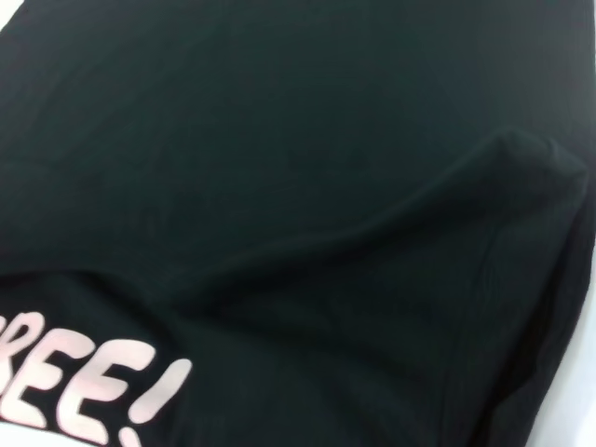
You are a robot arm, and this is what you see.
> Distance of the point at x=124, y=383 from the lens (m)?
0.272 m.
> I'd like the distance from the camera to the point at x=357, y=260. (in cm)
27.5 cm.
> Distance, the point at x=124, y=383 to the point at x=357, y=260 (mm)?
126 mm.
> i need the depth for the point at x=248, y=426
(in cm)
24.1 cm.
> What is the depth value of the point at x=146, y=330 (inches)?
11.3 in.
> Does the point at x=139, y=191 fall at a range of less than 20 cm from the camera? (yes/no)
No.
